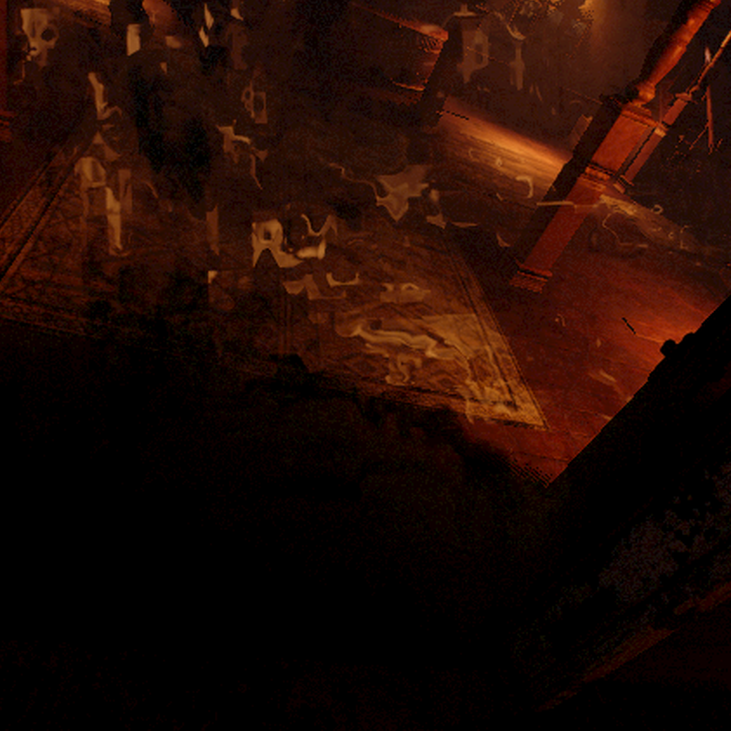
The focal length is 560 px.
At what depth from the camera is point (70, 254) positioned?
311 centimetres

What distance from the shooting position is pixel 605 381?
4.45 metres

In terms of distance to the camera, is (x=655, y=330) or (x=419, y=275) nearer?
(x=419, y=275)

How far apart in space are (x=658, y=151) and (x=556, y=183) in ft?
19.4

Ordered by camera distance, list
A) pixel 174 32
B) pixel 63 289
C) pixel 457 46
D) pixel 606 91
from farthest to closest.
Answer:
pixel 606 91
pixel 457 46
pixel 174 32
pixel 63 289

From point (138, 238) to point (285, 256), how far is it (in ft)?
3.33

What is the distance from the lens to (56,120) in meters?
4.24

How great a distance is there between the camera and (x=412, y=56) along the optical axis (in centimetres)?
900

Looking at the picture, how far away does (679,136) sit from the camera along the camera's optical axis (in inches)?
400

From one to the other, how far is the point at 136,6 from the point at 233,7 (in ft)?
5.61

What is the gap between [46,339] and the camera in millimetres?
2628

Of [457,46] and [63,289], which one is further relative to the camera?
[457,46]

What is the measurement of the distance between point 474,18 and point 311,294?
6141 mm

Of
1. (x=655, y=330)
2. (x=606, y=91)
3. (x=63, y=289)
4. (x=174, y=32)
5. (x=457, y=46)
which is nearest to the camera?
(x=63, y=289)

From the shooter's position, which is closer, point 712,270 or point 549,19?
point 712,270

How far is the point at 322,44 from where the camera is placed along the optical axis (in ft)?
28.4

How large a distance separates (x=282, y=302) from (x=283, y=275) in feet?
1.07

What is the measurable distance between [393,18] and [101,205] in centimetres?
730

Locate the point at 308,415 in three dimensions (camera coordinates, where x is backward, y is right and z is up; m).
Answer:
(-2.94, -0.31, -0.26)

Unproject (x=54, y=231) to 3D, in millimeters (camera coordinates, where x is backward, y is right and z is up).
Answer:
(-3197, -1855, 804)

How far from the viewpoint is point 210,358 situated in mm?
2942

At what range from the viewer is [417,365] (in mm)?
3613

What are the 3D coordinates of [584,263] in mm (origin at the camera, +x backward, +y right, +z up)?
(-6334, 2456, 1173)
